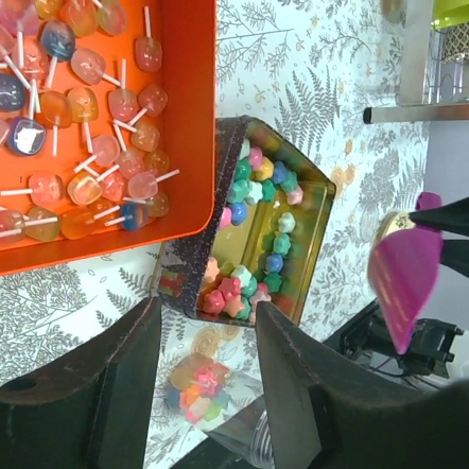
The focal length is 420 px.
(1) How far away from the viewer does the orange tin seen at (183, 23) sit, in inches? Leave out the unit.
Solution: 11.3
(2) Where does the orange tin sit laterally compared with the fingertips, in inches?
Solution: left by 0.8
